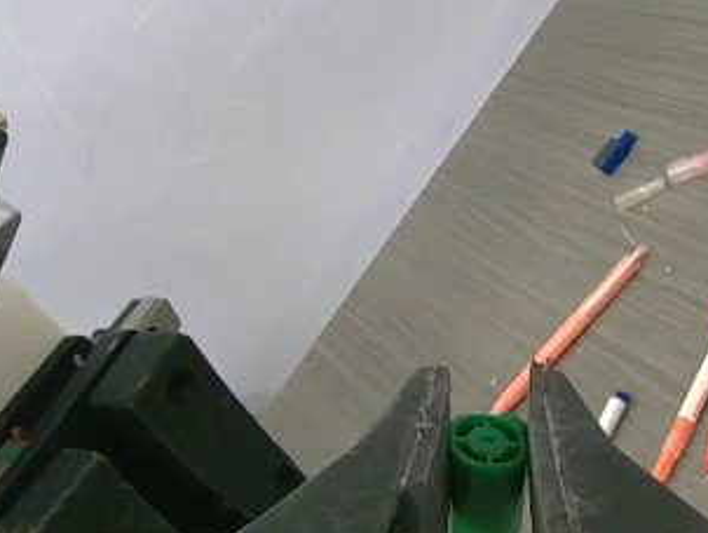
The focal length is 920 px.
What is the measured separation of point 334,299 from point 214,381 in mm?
659

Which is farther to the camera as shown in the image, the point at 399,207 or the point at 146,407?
the point at 399,207

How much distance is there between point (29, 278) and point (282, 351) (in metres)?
0.220

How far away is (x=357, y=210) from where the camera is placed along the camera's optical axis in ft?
2.729

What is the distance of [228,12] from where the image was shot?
0.738 metres

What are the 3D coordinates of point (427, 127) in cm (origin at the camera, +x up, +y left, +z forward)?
(12.5, -6.8, 83.3)

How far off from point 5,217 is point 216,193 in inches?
24.89

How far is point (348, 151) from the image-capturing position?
31.95 inches

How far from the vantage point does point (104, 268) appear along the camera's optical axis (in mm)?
767

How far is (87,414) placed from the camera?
0.607 feet

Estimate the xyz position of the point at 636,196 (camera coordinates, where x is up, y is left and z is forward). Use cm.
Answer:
(4.6, -18.2, 57.6)

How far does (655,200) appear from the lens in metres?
0.566

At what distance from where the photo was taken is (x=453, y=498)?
13.4 centimetres

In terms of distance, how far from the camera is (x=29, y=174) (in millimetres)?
724

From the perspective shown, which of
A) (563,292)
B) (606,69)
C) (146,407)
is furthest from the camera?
(606,69)

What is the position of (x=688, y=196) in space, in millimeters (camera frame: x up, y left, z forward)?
(44, -206, 546)

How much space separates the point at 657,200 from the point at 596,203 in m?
0.051

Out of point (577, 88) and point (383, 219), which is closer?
point (577, 88)

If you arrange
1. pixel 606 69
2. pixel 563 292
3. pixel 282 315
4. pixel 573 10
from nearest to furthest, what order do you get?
1. pixel 563 292
2. pixel 606 69
3. pixel 573 10
4. pixel 282 315

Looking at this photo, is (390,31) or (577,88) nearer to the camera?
(577,88)

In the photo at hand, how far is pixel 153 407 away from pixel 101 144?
0.584m

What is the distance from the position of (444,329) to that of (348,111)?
0.235 metres

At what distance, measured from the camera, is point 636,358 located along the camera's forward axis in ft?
1.688
